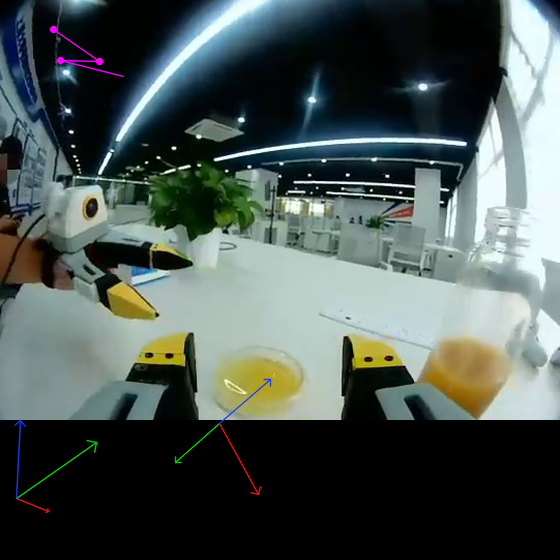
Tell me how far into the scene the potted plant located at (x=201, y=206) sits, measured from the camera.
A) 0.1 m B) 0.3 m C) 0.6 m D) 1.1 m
C
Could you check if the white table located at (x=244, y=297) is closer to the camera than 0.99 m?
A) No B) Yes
B
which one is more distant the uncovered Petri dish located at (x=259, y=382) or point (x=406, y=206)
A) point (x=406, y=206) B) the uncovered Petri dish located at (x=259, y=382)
A
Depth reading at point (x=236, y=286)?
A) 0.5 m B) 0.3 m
A
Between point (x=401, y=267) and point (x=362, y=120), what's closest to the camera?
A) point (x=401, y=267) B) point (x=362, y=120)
A
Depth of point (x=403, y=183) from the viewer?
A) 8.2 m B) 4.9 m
B
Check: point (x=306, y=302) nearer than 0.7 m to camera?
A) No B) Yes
B
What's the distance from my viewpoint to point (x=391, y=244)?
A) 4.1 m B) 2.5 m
B
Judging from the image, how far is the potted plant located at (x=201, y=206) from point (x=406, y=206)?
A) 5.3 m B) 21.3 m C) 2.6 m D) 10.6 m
A
